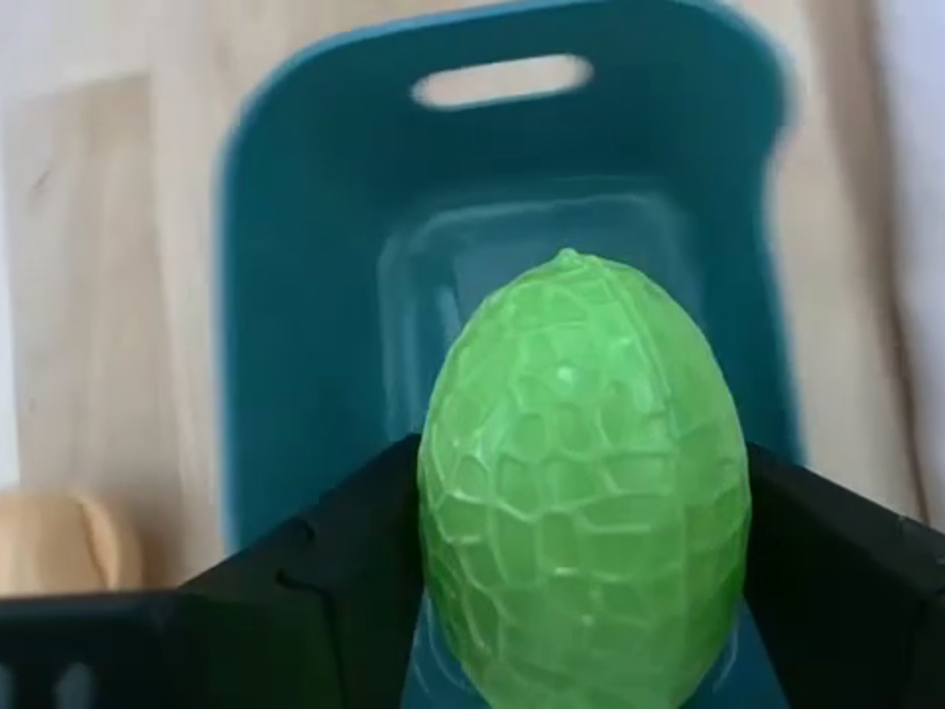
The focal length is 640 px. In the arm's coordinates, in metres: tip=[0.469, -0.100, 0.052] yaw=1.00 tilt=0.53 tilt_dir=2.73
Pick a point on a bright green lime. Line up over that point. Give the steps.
Bright green lime: at (581, 483)
Where the gripper would land: (587, 471)
Gap right in the image ≈ 0.000 m
Gap up in the image ≈ -0.001 m
Image right, in the arm's axes = (cos(yaw), sin(yaw)) = (cos(1.00), sin(1.00)) = (0.540, 0.841)
Image up, in the arm's axes = (-sin(yaw), cos(yaw)) = (-0.841, 0.540)
Move = gap right × image right + gap up × image up = 0.000 × (0.540, 0.841) + (-0.001) × (-0.841, 0.540) = (0.001, -0.001) m
New position = tip + move = (0.469, -0.100) + (0.001, -0.001) = (0.470, -0.101) m
Distance to move = √(0.001² + (-0.001)²) = 0.001 m
Lined up before the move (within 0.02 m)? 0.001 < 0.02, so yes
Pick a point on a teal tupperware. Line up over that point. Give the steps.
Teal tupperware: at (298, 257)
Where the gripper would land: (587, 471)
Gap right in the image ≈ -0.058 m
Gap up in the image ≈ 0.045 m
Image right, in the arm's axes = (cos(yaw), sin(yaw)) = (cos(1.00), sin(1.00)) = (0.540, 0.841)
Image up, in the arm's axes = (-sin(yaw), cos(yaw)) = (-0.841, 0.540)
Move = gap right × image right + gap up × image up = -0.058 × (0.540, 0.841) + 0.045 × (-0.841, 0.540) = (-0.069, -0.024) m
New position = tip + move = (0.469, -0.100) + (-0.069, -0.024) = (0.400, -0.124) m
Distance to move = √((-0.069)² + (-0.024)²) = 0.073 m
Lined up before the move (within 0.02 m)? 0.073 ≥ 0.02, so no
